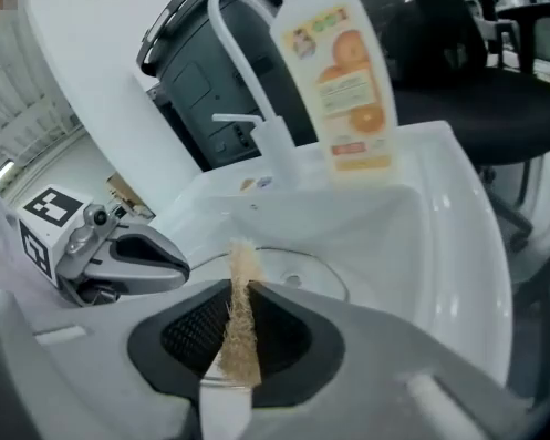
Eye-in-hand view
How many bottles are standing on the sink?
There is one bottle on the sink.
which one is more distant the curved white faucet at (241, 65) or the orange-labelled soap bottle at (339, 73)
curved white faucet
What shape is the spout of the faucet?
The spout is a curved, arching tube.
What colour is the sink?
White
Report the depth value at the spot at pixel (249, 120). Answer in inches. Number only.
9.4
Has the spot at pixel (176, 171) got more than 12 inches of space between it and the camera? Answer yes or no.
yes
